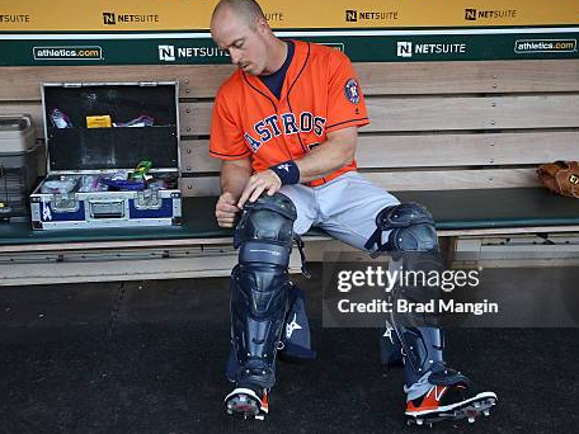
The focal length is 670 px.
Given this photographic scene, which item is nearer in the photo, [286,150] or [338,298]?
[286,150]

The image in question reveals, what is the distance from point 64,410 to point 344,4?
2.16 meters

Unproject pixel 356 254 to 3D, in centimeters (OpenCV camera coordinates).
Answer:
(36, 20, 362)

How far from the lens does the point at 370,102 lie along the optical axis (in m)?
3.34

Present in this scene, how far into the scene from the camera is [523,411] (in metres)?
2.36

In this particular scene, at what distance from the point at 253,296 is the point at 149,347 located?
78 cm

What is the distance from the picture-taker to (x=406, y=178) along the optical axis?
11.3ft

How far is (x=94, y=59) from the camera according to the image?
3.07m

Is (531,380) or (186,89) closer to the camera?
(531,380)

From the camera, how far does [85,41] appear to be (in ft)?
9.96

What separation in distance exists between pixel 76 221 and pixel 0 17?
40.7 inches

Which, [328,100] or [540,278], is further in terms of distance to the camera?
[540,278]

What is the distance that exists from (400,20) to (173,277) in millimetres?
1703

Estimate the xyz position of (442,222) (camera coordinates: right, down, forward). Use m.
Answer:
(0.65, 0.02, 2.88)

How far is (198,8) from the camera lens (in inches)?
121

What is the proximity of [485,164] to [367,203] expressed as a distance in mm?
1134

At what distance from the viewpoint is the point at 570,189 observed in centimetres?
324

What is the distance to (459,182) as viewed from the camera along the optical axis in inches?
138

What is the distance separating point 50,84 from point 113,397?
1.43 meters

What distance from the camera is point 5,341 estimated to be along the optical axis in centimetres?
278

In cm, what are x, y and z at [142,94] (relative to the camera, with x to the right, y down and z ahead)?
(-68, -57, 308)
